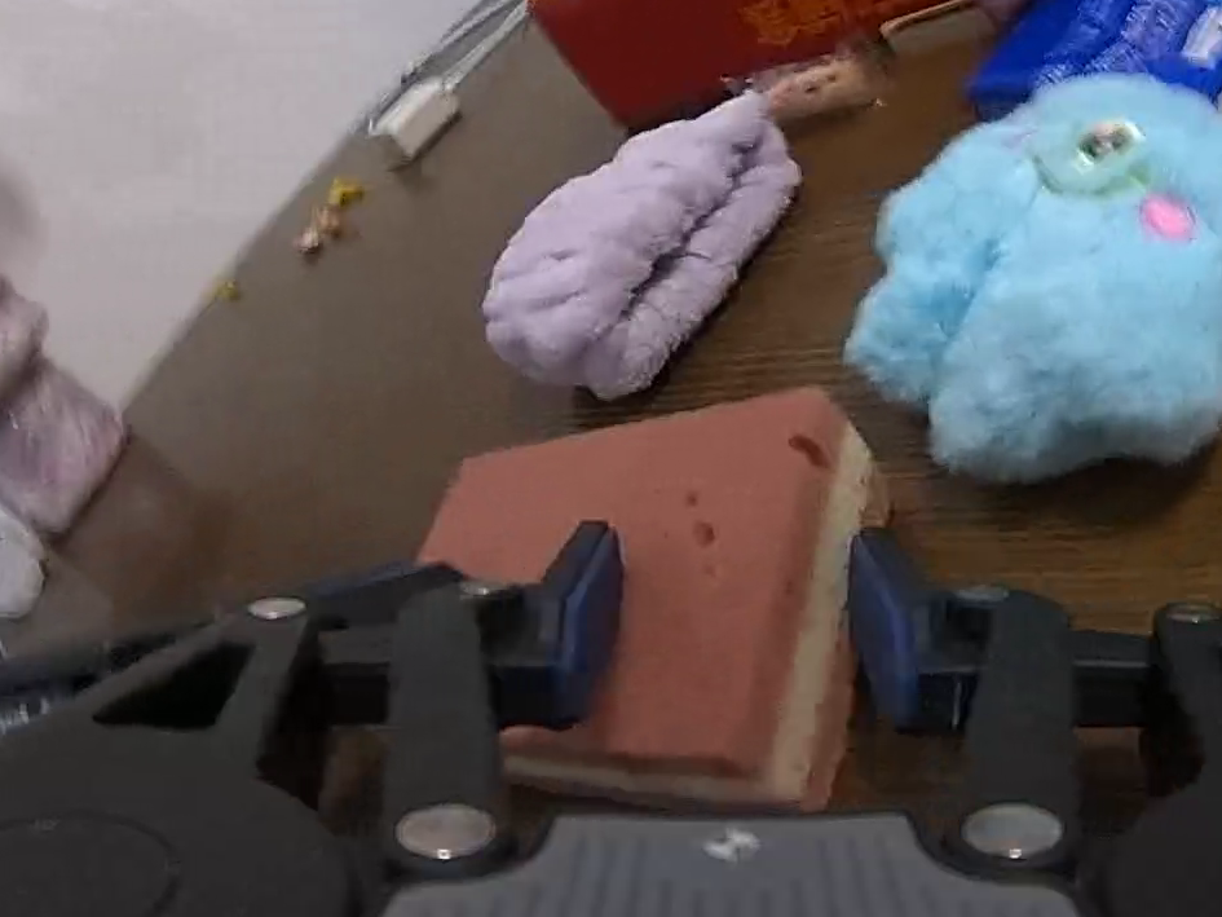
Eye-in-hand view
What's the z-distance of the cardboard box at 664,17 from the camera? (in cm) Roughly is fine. 36 cm, roughly.
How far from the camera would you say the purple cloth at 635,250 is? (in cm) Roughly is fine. The purple cloth at 635,250 sits about 25 cm away.
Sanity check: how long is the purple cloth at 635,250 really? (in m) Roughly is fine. Somewhere around 0.11 m.
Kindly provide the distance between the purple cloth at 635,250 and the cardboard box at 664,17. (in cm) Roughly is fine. Around 15 cm.
